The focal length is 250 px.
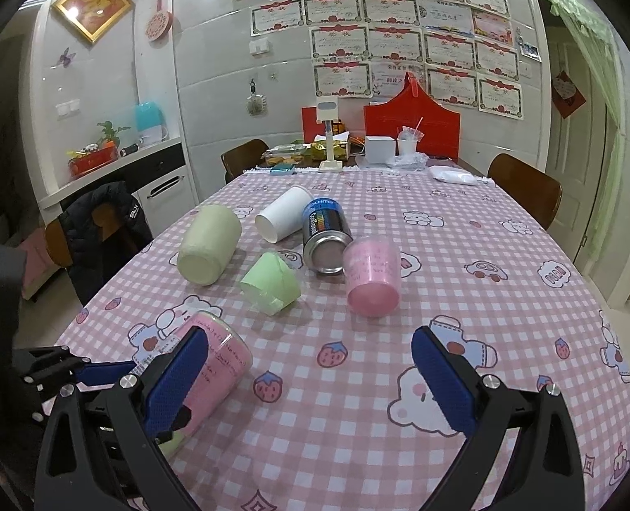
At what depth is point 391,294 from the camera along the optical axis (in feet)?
0.777

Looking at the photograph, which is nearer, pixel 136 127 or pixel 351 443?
pixel 351 443

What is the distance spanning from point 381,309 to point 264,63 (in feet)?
4.330

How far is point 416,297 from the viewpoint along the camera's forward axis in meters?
0.282

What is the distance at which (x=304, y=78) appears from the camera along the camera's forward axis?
1.030 m

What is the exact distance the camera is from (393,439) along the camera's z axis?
15.1 centimetres

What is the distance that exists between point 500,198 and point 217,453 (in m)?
0.756

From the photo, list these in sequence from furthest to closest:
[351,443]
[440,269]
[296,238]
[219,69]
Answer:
[219,69]
[296,238]
[440,269]
[351,443]

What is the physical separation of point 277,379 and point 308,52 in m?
1.321

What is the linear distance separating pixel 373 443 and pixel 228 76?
1522 millimetres

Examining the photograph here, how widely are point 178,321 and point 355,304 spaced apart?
8.17 inches

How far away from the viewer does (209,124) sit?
4.084 ft

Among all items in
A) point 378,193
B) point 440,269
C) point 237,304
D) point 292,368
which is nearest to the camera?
point 292,368

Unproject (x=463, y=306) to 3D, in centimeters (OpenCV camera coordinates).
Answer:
(17.5, 5.9, 26.0)

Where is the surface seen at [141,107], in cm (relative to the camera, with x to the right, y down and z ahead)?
(-102.3, -88.6, 106.0)

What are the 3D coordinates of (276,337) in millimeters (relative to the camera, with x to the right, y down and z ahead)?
(-38, 84, 248)

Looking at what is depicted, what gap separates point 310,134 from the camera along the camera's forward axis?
1.051m

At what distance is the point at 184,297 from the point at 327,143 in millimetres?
639

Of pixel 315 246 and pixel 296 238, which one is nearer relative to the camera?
pixel 315 246

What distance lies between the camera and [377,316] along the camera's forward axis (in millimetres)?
257

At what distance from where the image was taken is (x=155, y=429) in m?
0.057

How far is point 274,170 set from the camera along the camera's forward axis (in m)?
0.732
